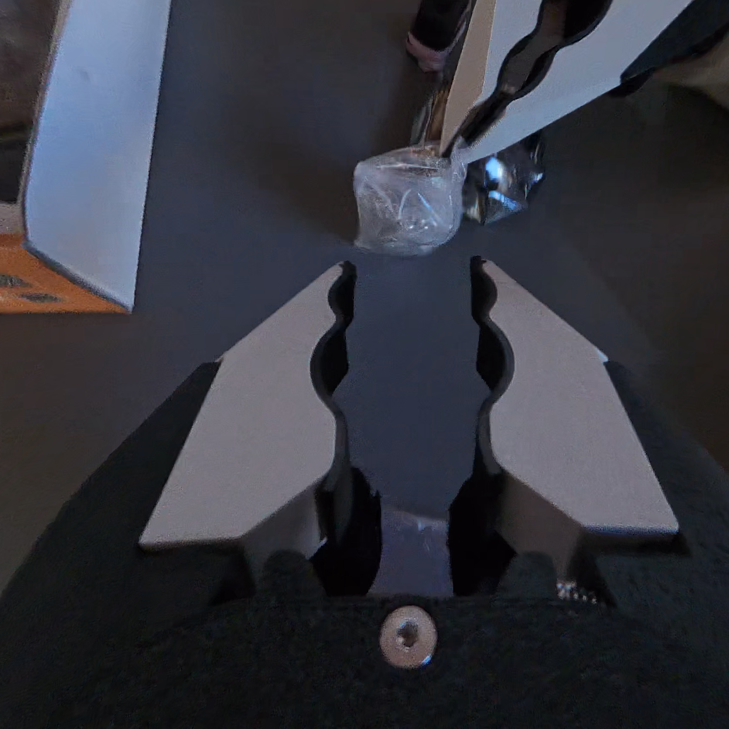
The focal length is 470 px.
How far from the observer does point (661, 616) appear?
0.181 feet

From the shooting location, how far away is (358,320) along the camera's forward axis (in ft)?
0.825

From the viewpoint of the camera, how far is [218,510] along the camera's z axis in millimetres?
72

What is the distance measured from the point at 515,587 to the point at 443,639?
0.039 ft

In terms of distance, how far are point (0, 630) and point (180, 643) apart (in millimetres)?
23

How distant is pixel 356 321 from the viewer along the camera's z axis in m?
0.252

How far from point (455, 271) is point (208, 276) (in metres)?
0.131

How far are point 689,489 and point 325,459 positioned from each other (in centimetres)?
5.5

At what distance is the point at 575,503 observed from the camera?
0.220 feet

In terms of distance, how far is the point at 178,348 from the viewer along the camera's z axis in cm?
24.4

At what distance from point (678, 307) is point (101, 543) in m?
0.306

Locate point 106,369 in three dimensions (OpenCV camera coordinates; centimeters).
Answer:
(-11.9, -0.1, 24.0)

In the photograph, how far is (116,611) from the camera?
6.3 centimetres

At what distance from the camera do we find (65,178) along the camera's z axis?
179mm

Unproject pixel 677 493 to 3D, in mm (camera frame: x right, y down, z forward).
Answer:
(46, 18, 67)

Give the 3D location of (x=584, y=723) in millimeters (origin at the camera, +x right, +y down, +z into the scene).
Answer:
(21, 33, 46)

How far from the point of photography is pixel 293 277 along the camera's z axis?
0.252 metres
